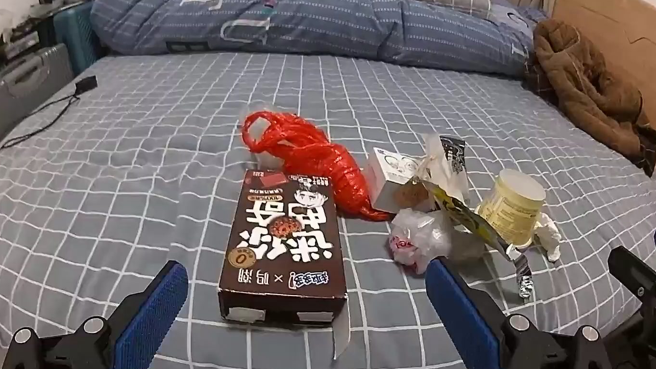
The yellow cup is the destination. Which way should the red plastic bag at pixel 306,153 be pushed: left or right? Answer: right
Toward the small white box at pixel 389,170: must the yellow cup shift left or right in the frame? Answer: left
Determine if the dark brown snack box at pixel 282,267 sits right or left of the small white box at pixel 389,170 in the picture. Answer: left
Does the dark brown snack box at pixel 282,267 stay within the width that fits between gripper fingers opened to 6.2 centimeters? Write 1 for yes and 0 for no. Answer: 0
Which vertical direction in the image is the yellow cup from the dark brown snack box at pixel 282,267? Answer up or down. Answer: up
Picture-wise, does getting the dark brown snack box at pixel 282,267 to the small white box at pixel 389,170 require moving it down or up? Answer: up
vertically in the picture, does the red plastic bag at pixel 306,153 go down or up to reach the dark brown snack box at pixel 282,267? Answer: down
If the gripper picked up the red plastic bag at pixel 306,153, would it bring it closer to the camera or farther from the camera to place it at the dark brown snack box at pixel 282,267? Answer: closer
